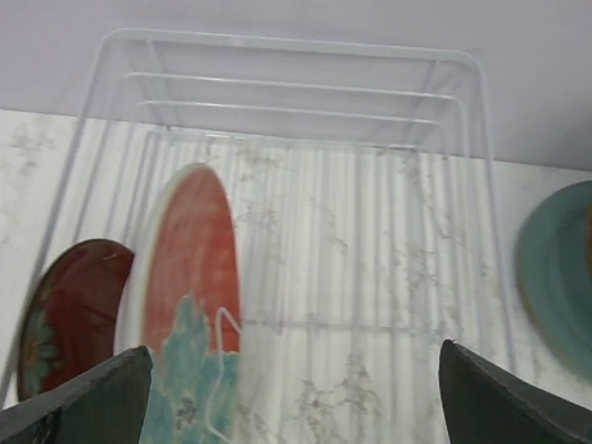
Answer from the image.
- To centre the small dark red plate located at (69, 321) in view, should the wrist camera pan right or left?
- left
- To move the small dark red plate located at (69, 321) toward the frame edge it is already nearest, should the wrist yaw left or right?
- right
